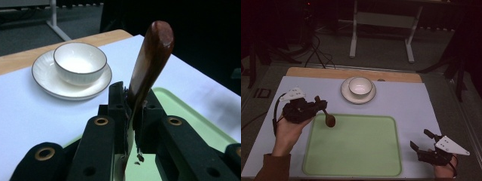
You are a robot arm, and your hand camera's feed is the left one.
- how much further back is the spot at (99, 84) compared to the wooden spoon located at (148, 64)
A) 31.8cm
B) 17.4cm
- A
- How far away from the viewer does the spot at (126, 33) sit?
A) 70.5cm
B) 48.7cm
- A
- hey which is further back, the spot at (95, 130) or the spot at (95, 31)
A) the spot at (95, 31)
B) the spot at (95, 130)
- A
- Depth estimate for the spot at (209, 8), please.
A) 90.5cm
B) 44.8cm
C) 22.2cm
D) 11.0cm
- A
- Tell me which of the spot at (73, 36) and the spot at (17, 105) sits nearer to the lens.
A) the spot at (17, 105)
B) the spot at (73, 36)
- A
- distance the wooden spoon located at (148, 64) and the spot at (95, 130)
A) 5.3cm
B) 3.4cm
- B
